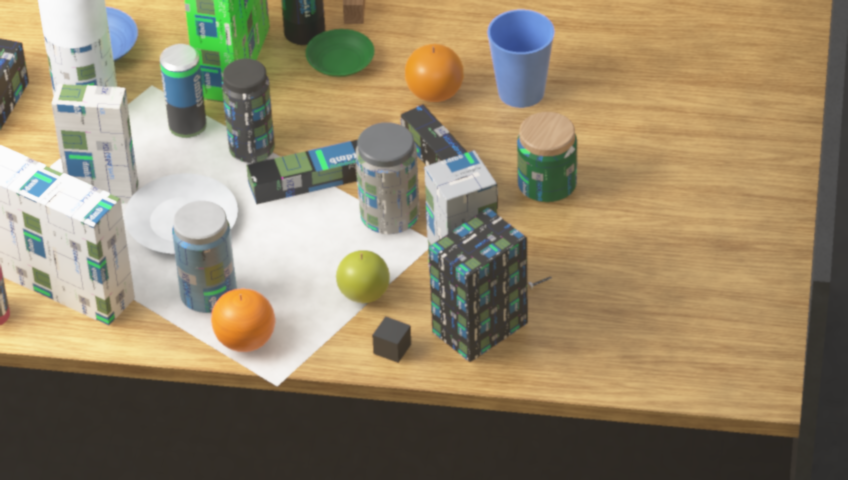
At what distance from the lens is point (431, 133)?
4012 mm

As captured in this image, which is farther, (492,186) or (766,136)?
(766,136)

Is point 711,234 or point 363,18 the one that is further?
point 363,18

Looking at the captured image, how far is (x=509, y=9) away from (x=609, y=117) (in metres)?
0.266

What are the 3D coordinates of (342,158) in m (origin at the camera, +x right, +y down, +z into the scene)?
(-0.110, -0.110, 3.998)

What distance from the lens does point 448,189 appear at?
3728mm

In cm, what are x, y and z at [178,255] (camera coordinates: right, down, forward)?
(-31.3, 2.0, 379.2)

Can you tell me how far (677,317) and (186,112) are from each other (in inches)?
29.07

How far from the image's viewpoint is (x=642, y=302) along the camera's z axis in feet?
12.620

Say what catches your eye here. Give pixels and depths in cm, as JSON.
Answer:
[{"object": "box", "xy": [96, 137], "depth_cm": 391.7}, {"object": "can", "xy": [183, 91], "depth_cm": 401.8}]

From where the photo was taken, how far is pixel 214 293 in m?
3.824

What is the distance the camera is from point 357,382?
376.4 centimetres

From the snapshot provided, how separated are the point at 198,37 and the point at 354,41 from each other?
10.01 inches

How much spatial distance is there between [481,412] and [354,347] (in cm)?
104.7

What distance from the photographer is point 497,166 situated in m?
4.031

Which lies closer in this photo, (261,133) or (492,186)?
(492,186)

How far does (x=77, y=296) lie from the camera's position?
3.840 meters

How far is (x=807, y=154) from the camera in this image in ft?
13.221
